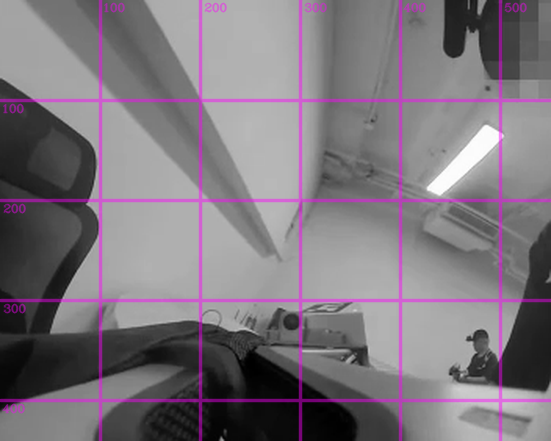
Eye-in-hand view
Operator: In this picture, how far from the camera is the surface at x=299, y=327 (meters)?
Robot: around 0.243 metres
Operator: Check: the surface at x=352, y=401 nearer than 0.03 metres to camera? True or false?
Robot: false
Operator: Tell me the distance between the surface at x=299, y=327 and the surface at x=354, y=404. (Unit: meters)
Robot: around 0.193 metres
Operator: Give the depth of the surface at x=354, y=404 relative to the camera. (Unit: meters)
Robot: around 0.060 metres
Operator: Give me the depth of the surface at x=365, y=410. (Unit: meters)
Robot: around 0.057 metres
